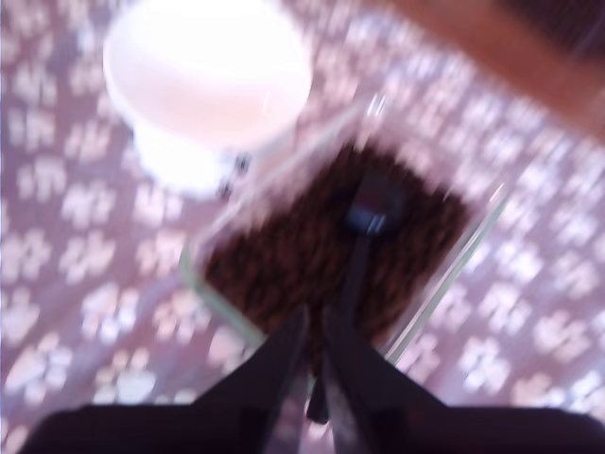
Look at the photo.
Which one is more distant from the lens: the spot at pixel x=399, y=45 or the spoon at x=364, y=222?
spot at pixel x=399, y=45

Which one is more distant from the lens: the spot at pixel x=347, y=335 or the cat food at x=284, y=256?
cat food at x=284, y=256

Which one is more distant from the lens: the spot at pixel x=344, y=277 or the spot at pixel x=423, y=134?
spot at pixel x=423, y=134

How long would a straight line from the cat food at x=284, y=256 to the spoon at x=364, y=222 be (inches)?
2.1

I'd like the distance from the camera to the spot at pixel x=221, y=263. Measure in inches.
8.8

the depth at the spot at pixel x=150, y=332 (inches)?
9.9

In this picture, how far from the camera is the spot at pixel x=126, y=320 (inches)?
9.9

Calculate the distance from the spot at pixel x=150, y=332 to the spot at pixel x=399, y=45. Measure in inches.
14.0

